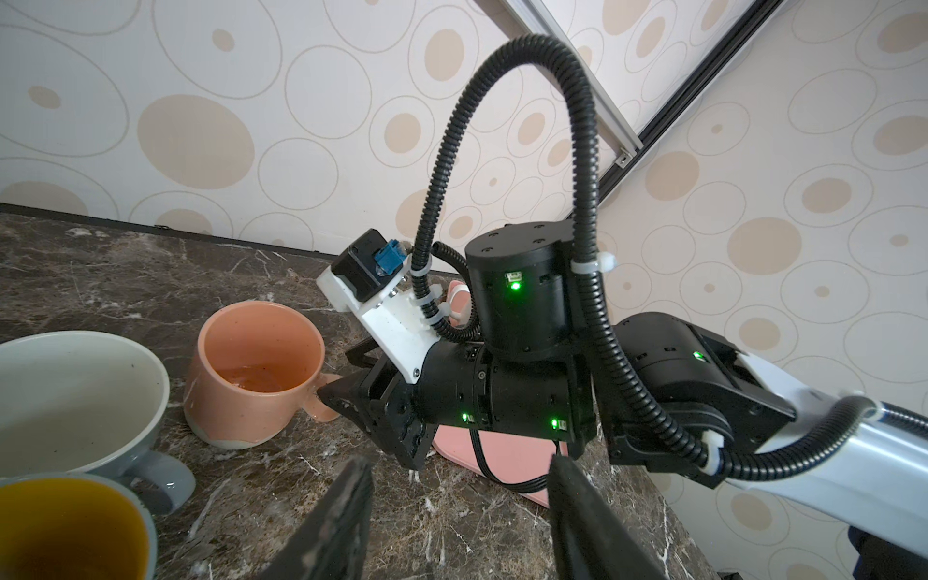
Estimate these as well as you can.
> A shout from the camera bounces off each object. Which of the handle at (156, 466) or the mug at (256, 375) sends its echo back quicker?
the handle
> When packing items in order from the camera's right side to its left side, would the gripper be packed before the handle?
yes
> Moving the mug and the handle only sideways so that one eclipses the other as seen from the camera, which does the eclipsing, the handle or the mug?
the handle
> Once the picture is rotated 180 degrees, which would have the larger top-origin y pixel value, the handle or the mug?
the mug
